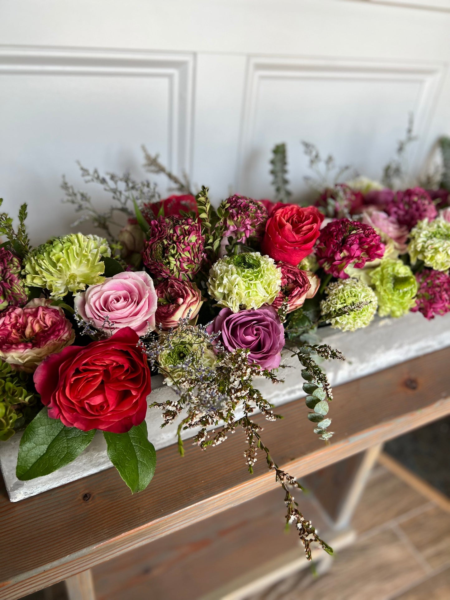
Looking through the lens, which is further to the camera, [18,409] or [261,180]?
[261,180]

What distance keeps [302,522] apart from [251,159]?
2.43ft

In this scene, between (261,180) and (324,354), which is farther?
(261,180)

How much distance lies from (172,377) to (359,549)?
108 centimetres

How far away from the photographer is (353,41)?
0.94 meters

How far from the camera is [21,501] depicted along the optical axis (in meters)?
0.57

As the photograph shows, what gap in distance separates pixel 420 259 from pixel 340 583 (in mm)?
956

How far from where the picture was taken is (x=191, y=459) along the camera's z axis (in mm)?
650

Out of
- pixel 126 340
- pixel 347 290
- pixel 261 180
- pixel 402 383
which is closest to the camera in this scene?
pixel 126 340

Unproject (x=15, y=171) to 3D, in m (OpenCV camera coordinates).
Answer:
(-0.36, -0.22, 0.77)

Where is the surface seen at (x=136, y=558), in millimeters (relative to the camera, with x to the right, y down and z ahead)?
(-214, 625, 1085)

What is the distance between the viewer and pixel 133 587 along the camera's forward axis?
3.40 feet

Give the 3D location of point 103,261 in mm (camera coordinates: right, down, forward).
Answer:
(-166, -53, 613)

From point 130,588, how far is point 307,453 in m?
0.65

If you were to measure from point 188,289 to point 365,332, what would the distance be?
0.35m

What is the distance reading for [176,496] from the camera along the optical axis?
0.60 m

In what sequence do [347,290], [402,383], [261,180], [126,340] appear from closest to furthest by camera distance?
[126,340] < [347,290] < [402,383] < [261,180]

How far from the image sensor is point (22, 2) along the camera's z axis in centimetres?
65

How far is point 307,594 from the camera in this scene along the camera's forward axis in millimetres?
1198

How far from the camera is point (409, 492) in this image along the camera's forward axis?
4.82ft

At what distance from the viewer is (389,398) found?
2.63ft

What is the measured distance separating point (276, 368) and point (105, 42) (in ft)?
1.92

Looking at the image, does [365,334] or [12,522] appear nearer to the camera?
[12,522]
